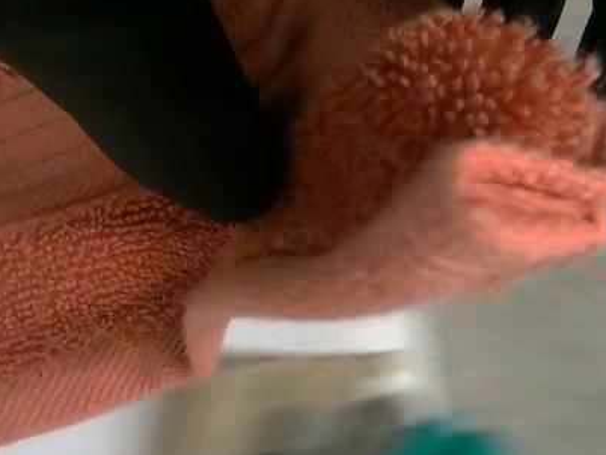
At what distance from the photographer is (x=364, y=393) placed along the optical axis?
1.179 ft

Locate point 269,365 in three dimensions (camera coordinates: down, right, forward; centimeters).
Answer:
(7.0, -1.7, 30.1)

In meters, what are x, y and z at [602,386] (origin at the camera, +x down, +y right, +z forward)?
(0.156, 0.293, 0.553)

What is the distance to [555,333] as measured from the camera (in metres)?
0.569

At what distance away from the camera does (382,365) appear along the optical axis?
0.376 meters

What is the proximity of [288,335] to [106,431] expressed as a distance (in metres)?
0.162

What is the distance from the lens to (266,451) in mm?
286

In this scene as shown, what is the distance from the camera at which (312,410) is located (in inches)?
12.97

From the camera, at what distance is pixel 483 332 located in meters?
0.605

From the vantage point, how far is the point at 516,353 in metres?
0.591

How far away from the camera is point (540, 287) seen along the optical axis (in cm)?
56.9

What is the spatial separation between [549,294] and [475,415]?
15.8cm

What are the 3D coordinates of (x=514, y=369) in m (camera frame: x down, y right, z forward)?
(0.147, 0.219, 0.594)

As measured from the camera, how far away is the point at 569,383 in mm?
569
